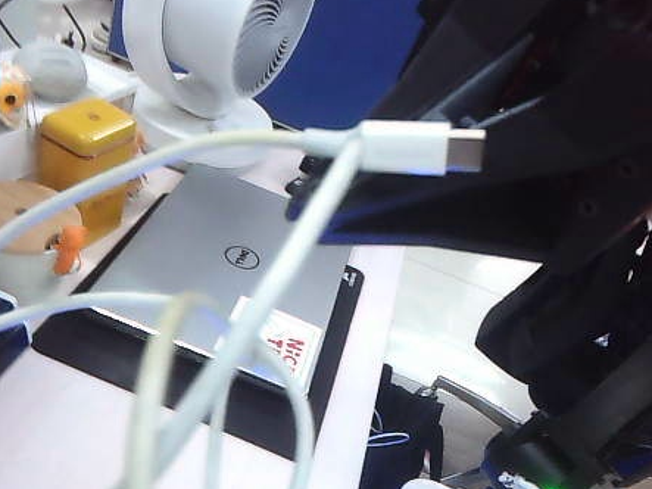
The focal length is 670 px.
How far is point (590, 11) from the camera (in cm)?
15.8
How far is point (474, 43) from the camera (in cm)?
14.9
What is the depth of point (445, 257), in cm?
229.9
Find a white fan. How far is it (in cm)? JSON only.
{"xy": [217, 9], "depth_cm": 70.5}
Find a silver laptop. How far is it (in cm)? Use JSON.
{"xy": [214, 237], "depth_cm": 74.9}
